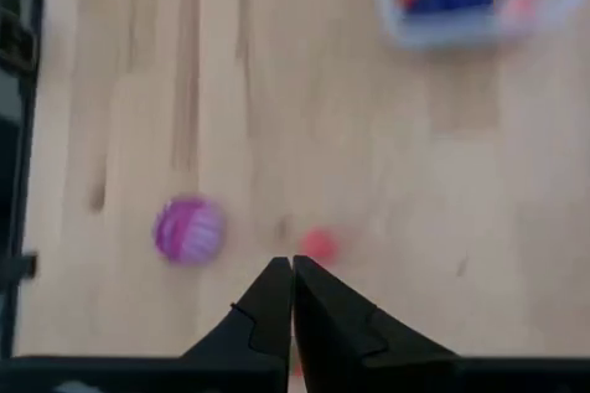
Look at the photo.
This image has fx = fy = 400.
Tell me how far into the scene the pink ball at (191,221) sits, measured from the camera.
Answer: The camera is 296 mm from the pink ball at (191,221).
Let's figure out how wide the pink ball at (191,221) is.
Answer: Just about 52 mm.
